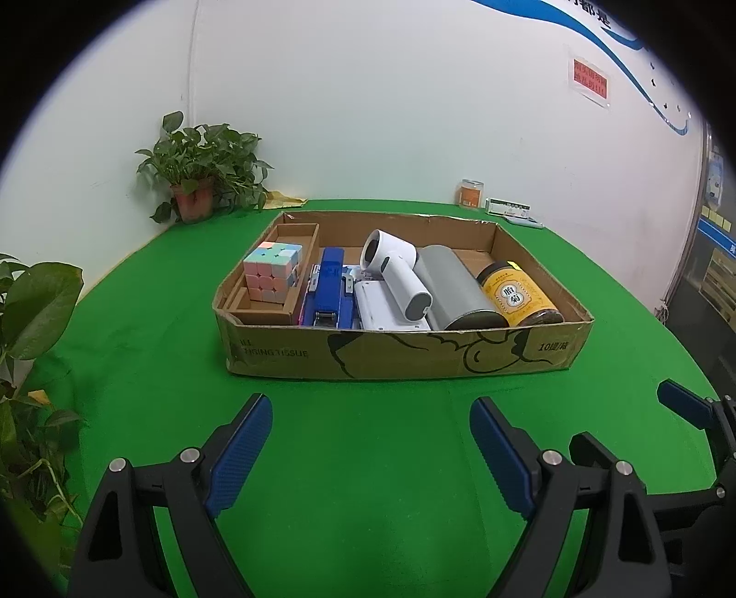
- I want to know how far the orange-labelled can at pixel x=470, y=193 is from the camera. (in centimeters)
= 87.5
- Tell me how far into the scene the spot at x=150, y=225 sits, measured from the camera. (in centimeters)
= 69.7
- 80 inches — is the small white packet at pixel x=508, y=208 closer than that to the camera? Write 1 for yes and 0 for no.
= 1
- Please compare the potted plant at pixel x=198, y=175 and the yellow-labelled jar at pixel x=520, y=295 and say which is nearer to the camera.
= yellow-labelled jar
